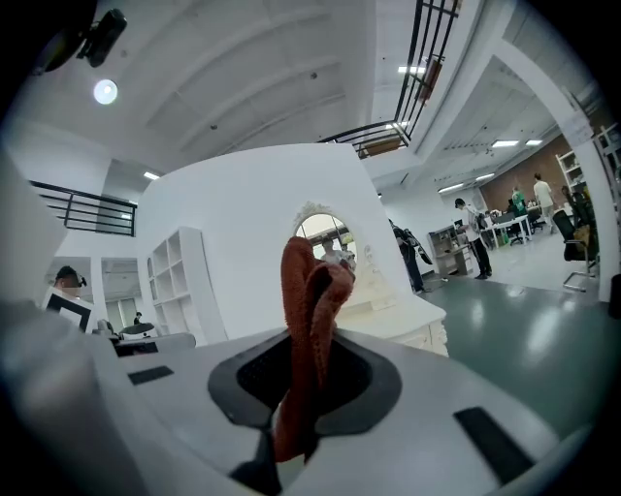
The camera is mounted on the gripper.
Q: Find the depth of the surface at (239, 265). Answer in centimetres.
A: 118.9
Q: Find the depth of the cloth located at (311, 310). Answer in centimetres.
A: 9.3
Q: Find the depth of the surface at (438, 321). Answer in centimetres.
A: 47.1
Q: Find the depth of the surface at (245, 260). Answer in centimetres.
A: 117.4
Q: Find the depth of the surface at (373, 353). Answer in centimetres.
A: 6.0
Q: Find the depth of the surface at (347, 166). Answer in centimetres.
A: 105.6
